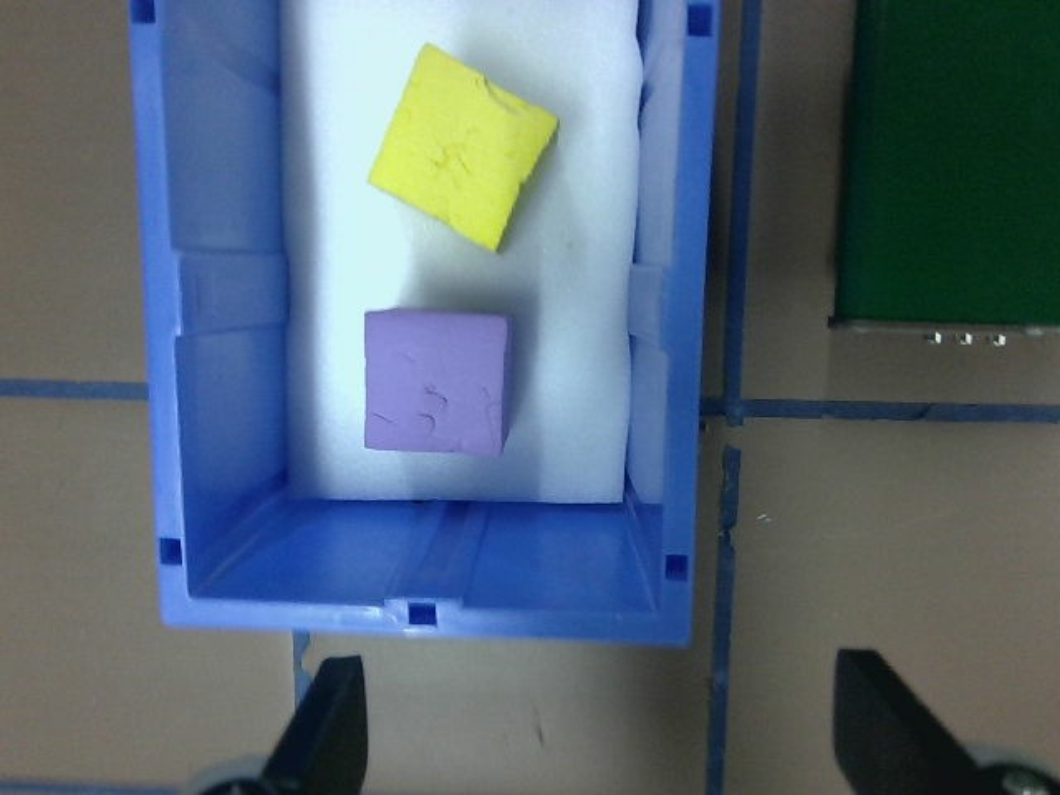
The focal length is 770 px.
[request] How far does the purple block located at x=438, y=380 lie from the point of view of this shot, in mm? Answer in JSON.
[reply] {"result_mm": 323}
[request] Can you estimate how wide the yellow block located at x=461, y=144 actually is, in mm? Answer in JSON.
[reply] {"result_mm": 59}
[request] I want to know how far the yellow block located at x=461, y=144 is from the purple block located at x=438, y=380. (in mm) Answer in JSON.
[reply] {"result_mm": 97}
[request] the purple block located at x=438, y=380, width
(in mm) Answer in JSON.
[reply] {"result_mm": 60}
